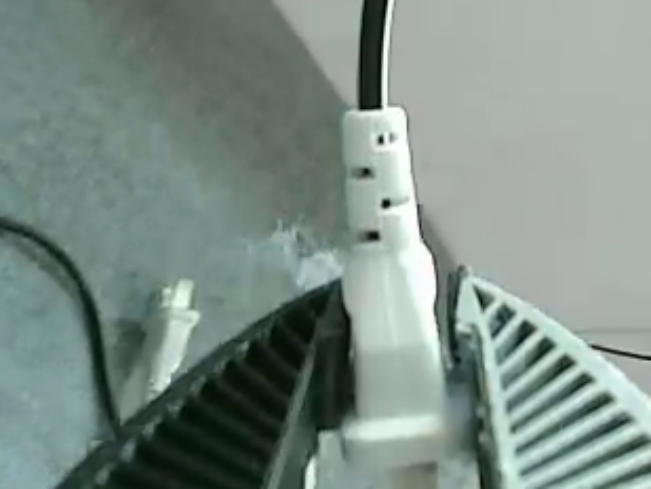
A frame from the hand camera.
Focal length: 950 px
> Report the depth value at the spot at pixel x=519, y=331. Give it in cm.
About 11.7 cm.
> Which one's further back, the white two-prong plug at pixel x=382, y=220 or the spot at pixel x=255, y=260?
The spot at pixel x=255, y=260.
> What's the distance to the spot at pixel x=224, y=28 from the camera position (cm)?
About 48.5 cm.
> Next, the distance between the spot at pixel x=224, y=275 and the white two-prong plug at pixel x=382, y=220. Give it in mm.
About 337 mm.
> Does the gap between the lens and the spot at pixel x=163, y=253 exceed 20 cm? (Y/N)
Y.
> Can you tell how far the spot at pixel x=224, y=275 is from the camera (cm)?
About 45.5 cm.
